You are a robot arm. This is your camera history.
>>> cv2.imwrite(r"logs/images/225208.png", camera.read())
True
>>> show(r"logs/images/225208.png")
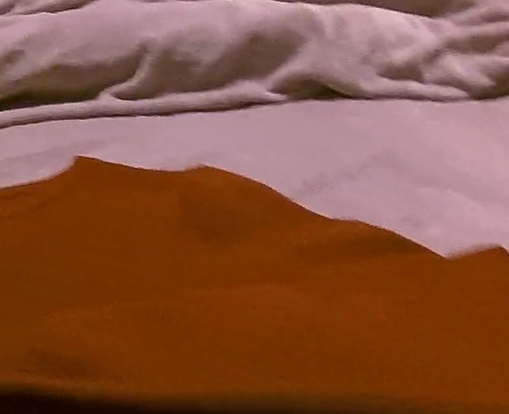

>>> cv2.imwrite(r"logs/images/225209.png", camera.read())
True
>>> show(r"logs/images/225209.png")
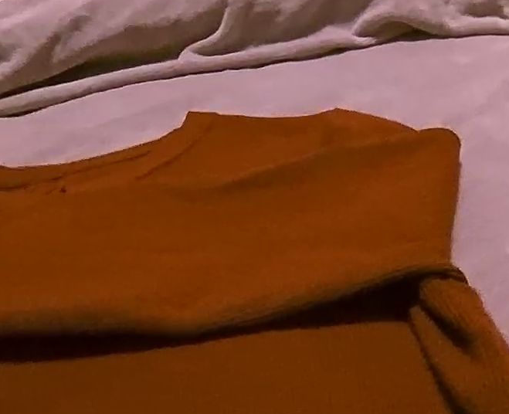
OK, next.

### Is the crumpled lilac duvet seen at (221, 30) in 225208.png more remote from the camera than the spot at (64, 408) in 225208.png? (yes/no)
yes

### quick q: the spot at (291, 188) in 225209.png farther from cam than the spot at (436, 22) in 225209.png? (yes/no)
no

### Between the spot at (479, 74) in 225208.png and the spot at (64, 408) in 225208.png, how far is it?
612mm

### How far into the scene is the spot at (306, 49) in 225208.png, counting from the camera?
628mm

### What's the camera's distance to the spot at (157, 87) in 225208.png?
615mm

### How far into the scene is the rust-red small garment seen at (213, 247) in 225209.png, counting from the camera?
279mm

